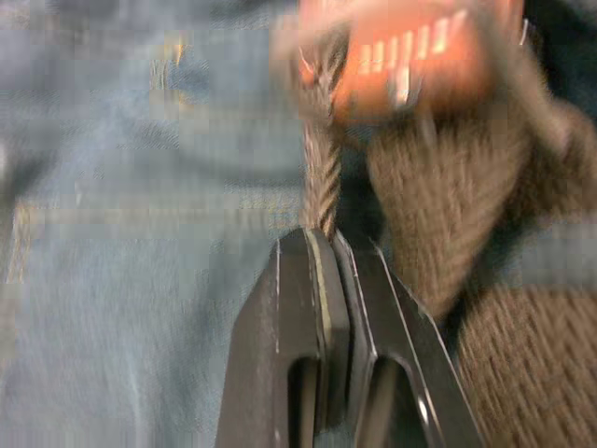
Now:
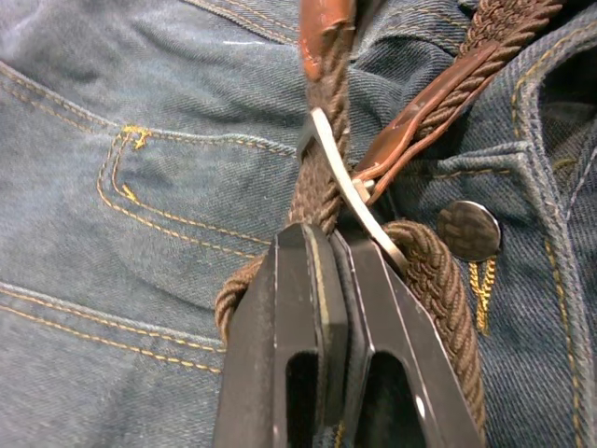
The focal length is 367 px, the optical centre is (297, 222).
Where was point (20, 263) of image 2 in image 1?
[107, 186]
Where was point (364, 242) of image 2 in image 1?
on the gripper
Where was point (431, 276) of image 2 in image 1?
moved
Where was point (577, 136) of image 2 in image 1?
out of view
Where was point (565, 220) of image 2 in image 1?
out of view
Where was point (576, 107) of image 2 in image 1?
out of view
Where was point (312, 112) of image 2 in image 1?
moved
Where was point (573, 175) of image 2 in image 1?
out of view
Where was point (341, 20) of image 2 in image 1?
out of view
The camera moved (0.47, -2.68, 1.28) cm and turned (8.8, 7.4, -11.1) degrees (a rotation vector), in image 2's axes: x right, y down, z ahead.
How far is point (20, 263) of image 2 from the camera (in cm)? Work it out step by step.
Same point in image 1: (107, 186)
Lens distortion: small
With the camera's turn undone = (107, 186) rotated by (-8.8, -7.4, 11.1) degrees = (51, 199)
Disparity in y = 199 − 263 = -64 px
Pixels from centre = 199 − 222 = -23 px
Depth = (focal length × move down − pixels from centre × move ahead) / disparity = (367 × (-2.68) − (-23) × 1.28) / (-64) = (-983.56 − (-29.44)) / (-64) = -954.12 / (-64) = 14.9 cm
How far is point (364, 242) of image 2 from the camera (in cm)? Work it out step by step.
Same point in image 1: it moves with the camera, so can't triangulate
Depth by eye ≈ 7.6 cm
